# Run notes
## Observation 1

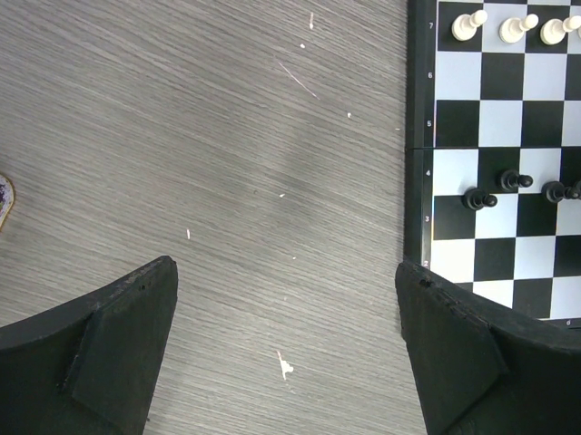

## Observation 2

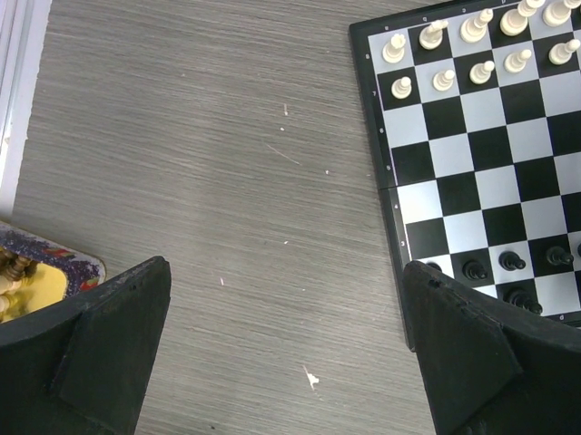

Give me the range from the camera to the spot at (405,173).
327 mm
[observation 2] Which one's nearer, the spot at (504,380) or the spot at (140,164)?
the spot at (504,380)
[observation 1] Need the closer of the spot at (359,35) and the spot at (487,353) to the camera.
the spot at (487,353)
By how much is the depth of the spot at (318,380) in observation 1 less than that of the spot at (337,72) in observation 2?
53 mm
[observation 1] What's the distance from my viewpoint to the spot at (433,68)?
260 mm
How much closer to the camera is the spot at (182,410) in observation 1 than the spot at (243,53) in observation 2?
69 mm
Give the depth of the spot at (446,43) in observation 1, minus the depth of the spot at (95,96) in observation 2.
-110 mm
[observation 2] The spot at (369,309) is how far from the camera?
349 mm
